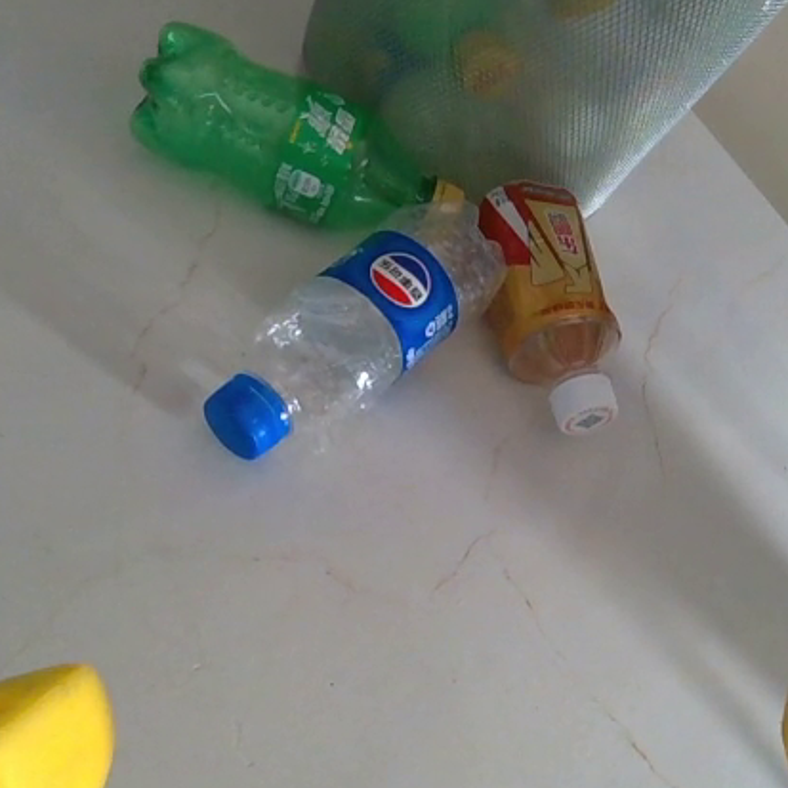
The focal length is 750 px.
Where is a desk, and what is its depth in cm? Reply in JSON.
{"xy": [397, 617], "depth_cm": 29.3}
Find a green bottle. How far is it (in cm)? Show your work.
Pixel: (264, 138)
Opposite edges: (252, 200), (311, 85)
Apparent size = √((311 - 252)² + (200 - 85)²) = 129 px
Physical size ≈ 6.0 cm
Depth = focal length · physical size / apparent size = 750 · 6.0 / 129 = 34.9 cm
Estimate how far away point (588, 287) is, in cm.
36.3
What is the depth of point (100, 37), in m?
0.40
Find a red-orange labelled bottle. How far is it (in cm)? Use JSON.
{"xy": [548, 290], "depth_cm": 35.9}
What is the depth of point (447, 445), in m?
0.35
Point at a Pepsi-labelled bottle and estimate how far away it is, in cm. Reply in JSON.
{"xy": [340, 338], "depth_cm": 29.5}
